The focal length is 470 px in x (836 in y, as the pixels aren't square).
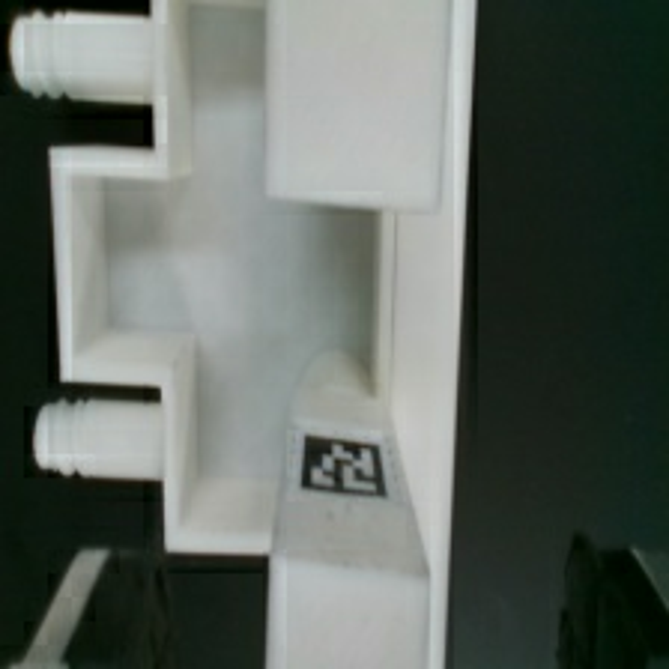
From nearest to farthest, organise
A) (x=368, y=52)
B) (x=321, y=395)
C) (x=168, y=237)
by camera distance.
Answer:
(x=368, y=52)
(x=321, y=395)
(x=168, y=237)

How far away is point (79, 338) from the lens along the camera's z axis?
15.1cm

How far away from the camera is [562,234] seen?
172mm

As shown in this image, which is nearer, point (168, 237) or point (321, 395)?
point (321, 395)

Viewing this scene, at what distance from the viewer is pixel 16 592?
0.617 feet

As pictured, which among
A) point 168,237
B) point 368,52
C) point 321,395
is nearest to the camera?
point 368,52

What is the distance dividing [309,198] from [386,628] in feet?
0.157

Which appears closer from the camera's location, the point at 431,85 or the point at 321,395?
the point at 431,85

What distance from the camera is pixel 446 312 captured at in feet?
0.471

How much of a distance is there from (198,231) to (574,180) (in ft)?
0.444

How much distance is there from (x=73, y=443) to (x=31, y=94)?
70 millimetres

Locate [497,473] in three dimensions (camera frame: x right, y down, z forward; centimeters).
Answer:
(6.1, 3.2, 18.4)

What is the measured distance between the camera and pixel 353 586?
0.293 ft

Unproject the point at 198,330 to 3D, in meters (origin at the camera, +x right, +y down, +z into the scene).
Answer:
(-0.052, 0.000, 0.176)

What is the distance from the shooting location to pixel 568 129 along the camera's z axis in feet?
0.548

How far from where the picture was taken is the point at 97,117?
16.5 cm

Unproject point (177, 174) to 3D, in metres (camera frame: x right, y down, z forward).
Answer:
(-0.052, -0.028, 0.153)

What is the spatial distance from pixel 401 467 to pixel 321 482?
0.074ft

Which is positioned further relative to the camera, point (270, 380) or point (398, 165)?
point (270, 380)

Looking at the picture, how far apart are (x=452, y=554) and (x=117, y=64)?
0.154 metres

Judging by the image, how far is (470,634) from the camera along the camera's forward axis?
0.628ft

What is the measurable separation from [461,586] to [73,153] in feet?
0.530

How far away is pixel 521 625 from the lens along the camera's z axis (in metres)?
0.191
